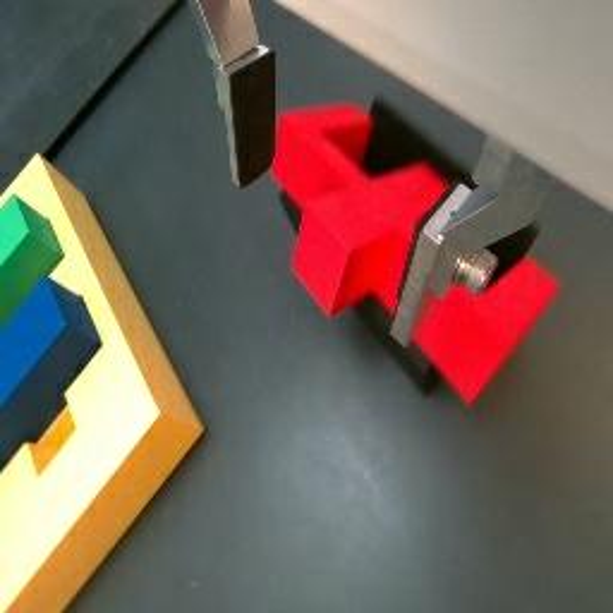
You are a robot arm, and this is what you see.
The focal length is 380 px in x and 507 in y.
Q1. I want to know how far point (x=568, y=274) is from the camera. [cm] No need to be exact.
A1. 22

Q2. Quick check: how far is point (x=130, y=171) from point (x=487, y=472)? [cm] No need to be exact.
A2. 35

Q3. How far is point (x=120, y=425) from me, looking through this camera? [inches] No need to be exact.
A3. 9

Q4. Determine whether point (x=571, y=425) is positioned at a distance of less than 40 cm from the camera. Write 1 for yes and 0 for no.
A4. 1

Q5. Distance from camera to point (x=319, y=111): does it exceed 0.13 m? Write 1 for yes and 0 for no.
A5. 1

